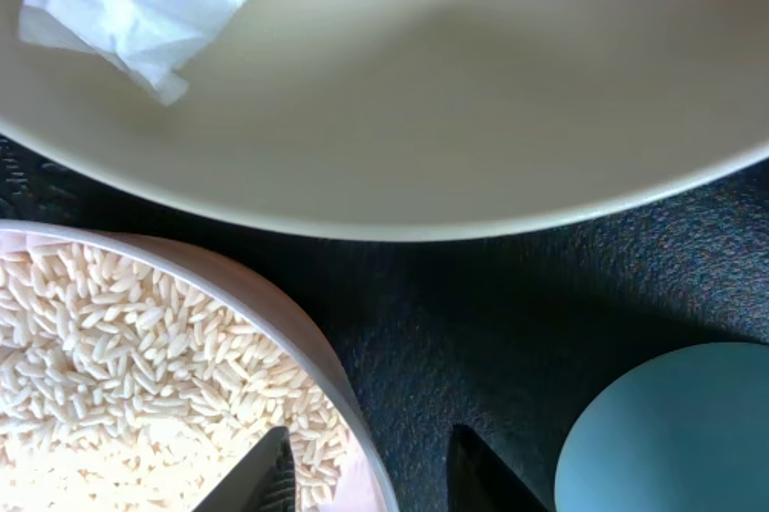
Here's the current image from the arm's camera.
Q1. If the light blue cup at [711, 457] had been mistakenly moved to exactly where the tissue at [147, 35] is, which way would it need to go back in the image, right or left?
A1. Right.

Q2. Scanning the image from right to left, would you reach the light blue cup at [711, 457] before or after the gripper?
A2. Before.

Q3. To make the white rice at [95, 387] as far from the camera as the tissue at [147, 35], which way would the white rice at [95, 387] need to move, away from the camera or toward the camera?
A3. Toward the camera.

